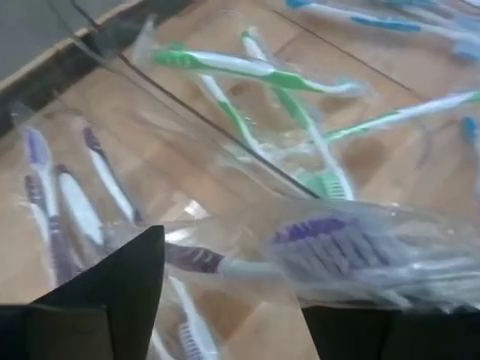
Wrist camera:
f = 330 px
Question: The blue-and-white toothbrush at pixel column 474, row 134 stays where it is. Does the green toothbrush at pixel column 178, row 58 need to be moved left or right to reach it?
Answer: Right

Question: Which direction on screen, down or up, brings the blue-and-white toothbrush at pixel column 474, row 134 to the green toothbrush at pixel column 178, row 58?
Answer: Up

